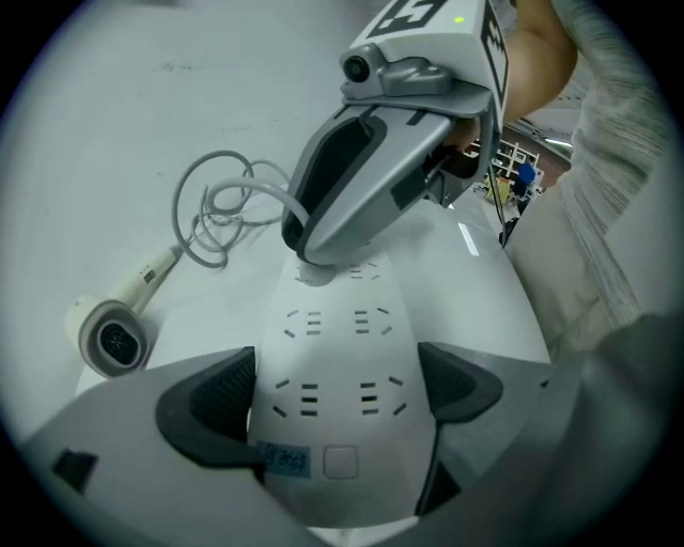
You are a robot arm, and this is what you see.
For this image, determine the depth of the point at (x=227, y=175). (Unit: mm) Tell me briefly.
Looking through the camera, the point at (x=227, y=175) is about 279 millimeters away.

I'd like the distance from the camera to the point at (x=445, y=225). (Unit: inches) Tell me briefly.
The estimated depth of the point at (x=445, y=225) from the camera is 9 inches.

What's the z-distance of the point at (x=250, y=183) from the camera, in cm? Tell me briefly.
The point at (x=250, y=183) is at a depth of 8 centimeters.

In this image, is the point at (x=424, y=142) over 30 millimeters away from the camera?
Yes

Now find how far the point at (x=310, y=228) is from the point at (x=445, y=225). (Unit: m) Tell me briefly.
The point at (x=445, y=225) and the point at (x=310, y=228) sit about 0.23 meters from each other.

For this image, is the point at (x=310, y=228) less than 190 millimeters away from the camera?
Yes

